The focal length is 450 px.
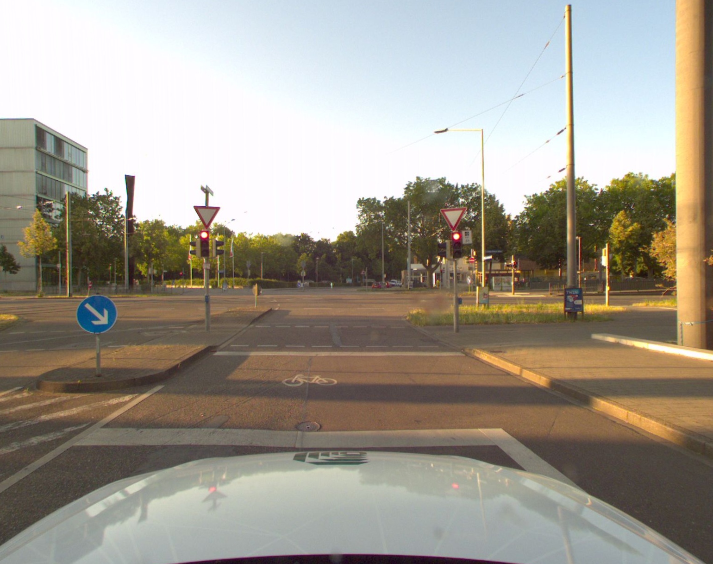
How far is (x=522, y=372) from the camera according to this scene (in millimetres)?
7840

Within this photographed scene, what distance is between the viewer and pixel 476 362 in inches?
359

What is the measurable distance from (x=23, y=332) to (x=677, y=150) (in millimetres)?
19658

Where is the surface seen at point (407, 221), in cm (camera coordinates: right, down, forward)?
(712, -873, 6701)

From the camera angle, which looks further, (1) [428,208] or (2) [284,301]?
(1) [428,208]

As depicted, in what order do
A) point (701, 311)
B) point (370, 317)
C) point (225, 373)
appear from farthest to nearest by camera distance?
point (370, 317) > point (701, 311) > point (225, 373)

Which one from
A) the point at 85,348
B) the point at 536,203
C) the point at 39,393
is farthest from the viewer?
the point at 536,203

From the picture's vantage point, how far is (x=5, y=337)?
45.8 ft

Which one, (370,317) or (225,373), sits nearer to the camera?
(225,373)

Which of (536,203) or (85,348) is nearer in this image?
(85,348)

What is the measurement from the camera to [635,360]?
8358 millimetres

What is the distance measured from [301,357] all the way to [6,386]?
16.9 ft

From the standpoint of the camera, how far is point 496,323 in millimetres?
16864

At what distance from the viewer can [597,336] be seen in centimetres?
1187

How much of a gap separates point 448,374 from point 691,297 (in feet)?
19.0

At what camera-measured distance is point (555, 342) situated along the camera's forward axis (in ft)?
36.0

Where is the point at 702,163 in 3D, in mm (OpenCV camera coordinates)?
(7008, -2386, 9747)

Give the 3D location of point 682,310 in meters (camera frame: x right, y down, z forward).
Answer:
(6.78, 0.60, 9.99)

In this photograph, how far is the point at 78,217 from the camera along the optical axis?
2592 inches

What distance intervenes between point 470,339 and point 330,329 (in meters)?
4.66

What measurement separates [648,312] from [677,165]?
1177cm

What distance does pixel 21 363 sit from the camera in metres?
8.79

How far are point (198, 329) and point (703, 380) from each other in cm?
1273
